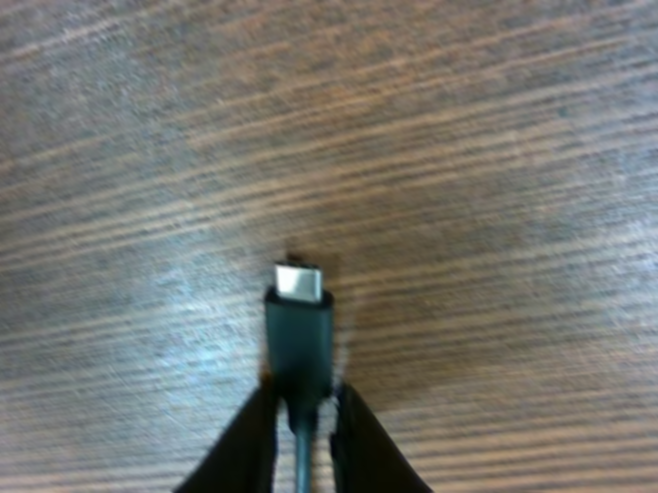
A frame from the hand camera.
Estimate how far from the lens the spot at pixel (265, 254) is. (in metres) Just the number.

0.078

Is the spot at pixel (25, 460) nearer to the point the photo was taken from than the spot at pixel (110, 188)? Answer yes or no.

No.

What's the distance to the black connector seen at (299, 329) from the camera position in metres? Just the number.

0.082

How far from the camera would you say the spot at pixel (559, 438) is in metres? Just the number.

0.098

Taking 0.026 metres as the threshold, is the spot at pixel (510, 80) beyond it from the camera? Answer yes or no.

Yes.

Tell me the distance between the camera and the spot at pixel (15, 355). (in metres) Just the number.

0.094

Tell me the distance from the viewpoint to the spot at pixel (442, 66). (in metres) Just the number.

0.062

